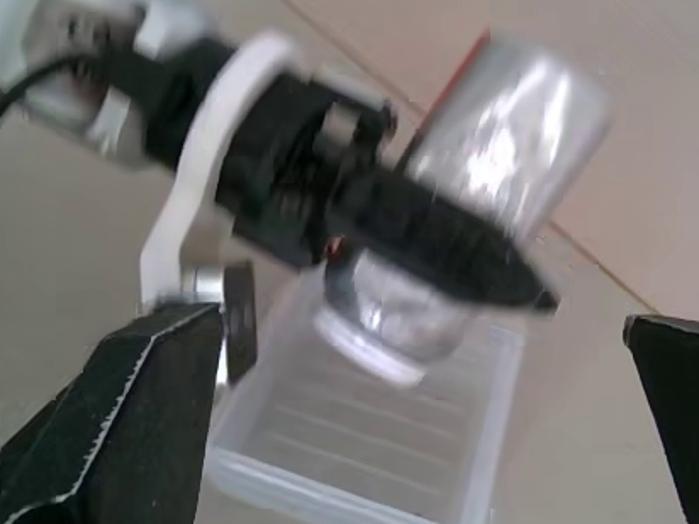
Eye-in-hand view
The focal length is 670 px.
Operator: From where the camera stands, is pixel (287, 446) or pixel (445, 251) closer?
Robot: Pixel (445, 251)
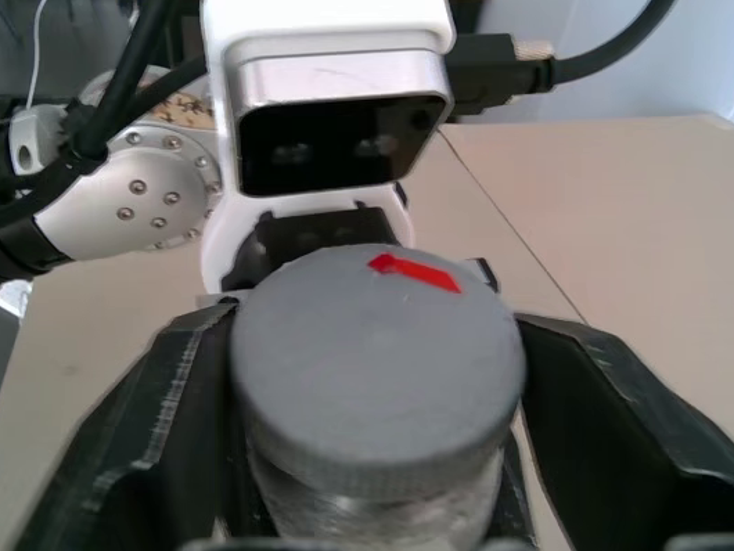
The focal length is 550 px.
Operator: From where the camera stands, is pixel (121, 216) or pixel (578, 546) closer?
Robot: Pixel (578, 546)
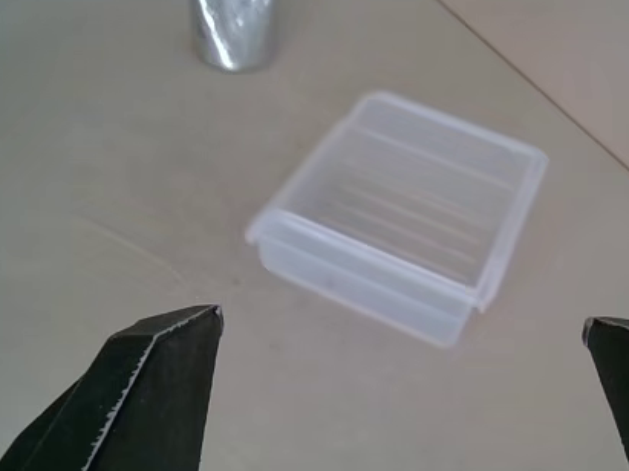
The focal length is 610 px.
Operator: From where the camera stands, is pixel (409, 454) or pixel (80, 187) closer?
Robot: Pixel (409, 454)
